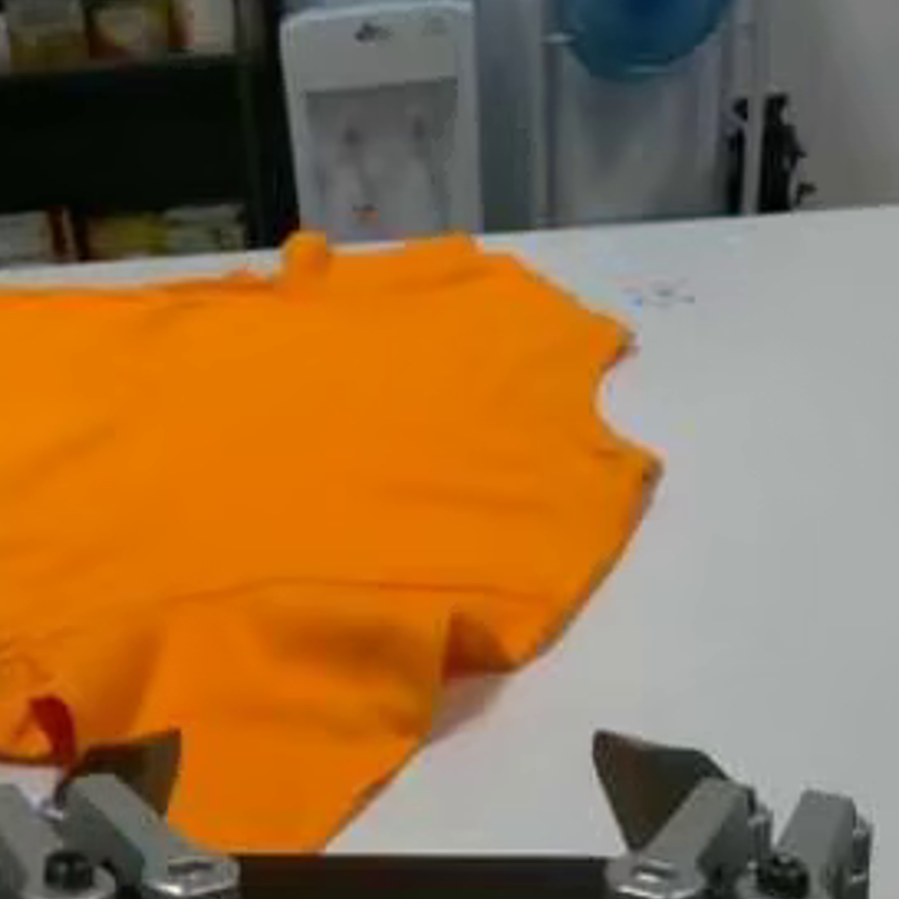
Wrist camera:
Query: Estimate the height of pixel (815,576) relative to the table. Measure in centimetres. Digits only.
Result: 0.0
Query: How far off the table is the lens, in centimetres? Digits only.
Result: 21.4
